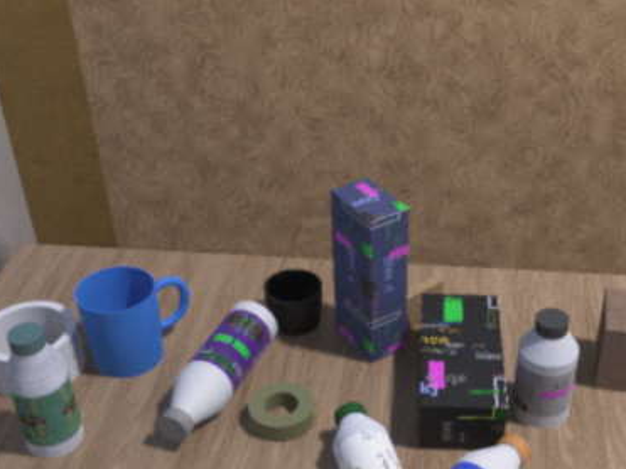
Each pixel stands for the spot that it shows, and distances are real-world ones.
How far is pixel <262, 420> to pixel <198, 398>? 6.2 centimetres.
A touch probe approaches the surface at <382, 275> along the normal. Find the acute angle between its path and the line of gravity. 90 degrees.
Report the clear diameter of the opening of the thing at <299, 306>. 5.7 centimetres.
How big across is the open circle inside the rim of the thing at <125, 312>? 7.5 centimetres.
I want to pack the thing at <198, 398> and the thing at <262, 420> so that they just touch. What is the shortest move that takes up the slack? 1.8 centimetres.
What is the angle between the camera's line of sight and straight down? 57 degrees.
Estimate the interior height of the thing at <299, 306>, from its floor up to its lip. 3.9 centimetres.
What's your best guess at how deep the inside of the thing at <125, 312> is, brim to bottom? 8.4 centimetres.
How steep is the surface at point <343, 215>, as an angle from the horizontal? 89 degrees.
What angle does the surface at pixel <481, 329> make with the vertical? 90 degrees.
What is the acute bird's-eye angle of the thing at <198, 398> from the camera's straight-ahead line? 25 degrees.
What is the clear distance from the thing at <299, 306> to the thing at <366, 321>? 1.5 centimetres.
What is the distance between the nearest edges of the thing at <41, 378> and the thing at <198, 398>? 7.5 centimetres.
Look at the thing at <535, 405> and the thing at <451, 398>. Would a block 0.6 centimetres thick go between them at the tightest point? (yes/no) Yes.
